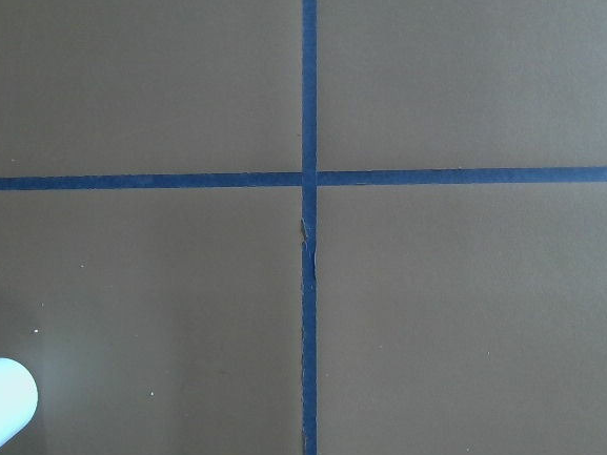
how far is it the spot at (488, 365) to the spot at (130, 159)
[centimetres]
approx 29.3 cm
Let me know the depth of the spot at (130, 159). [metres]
Roughly 0.358 m.
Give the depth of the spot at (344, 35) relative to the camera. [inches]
It's roughly 13.5 in from the lens.
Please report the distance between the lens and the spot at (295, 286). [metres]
Looks like 0.346 m.
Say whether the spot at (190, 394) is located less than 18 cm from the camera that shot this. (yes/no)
no
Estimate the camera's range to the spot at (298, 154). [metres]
About 0.346 m from the camera.
